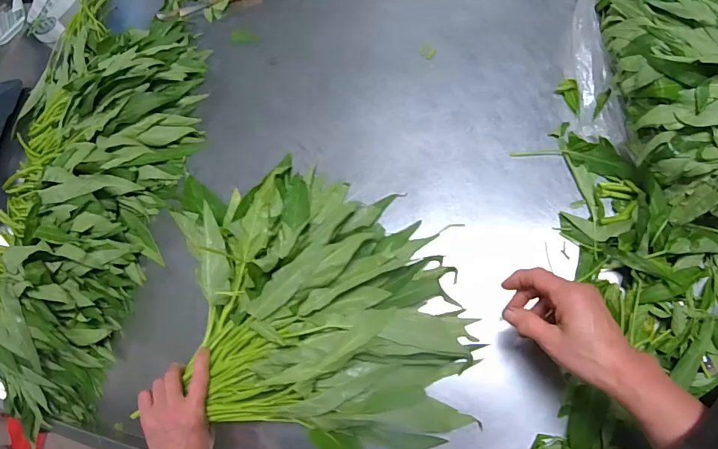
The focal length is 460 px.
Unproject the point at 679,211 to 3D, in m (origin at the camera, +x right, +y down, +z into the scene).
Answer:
(0.358, -0.022, 0.430)

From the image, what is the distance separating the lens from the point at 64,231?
0.561m

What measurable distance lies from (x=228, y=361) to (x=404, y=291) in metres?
0.210

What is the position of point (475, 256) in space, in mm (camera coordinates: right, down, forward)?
(135, 36, 524)

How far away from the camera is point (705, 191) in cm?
41.0

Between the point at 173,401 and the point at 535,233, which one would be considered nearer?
the point at 173,401

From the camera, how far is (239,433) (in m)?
0.512

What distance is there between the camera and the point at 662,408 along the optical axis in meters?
0.284

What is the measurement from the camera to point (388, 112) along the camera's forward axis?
610 mm

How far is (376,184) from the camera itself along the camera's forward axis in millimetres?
578

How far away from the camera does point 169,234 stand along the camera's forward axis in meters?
0.609

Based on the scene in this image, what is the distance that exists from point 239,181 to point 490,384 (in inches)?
16.16

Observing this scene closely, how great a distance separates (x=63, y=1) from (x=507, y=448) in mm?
1249

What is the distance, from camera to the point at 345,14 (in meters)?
0.685

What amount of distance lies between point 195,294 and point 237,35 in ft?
1.406

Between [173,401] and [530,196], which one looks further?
[530,196]

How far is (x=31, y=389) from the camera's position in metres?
0.533

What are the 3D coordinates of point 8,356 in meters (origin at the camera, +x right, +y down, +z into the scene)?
(-0.522, 0.178, 0.514)

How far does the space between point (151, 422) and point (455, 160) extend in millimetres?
476

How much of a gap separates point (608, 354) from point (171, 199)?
57.6cm
